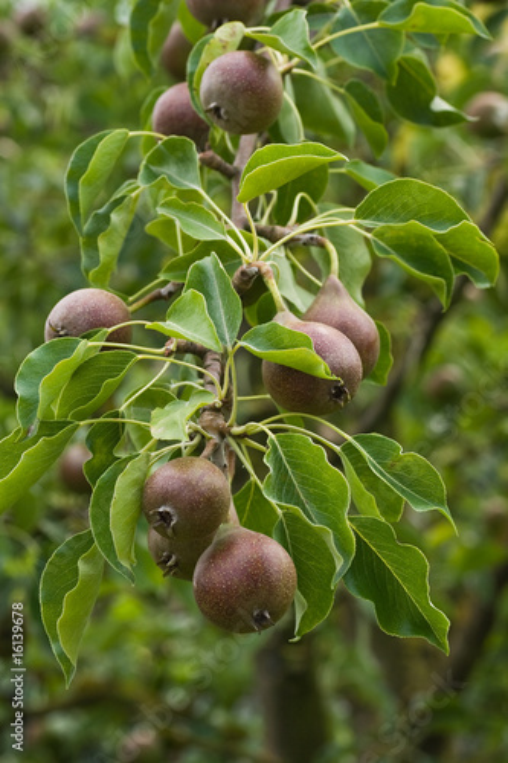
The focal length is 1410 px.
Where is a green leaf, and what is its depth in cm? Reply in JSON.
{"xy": [70, 597], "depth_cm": 57.6}
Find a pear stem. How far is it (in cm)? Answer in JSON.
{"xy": [270, 286], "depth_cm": 59.7}
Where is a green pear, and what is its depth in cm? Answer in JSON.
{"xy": [308, 385], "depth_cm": 56.8}
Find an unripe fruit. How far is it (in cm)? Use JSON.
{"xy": [244, 580], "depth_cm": 54.7}
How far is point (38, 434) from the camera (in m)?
0.591
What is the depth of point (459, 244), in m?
0.634
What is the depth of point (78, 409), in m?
0.588
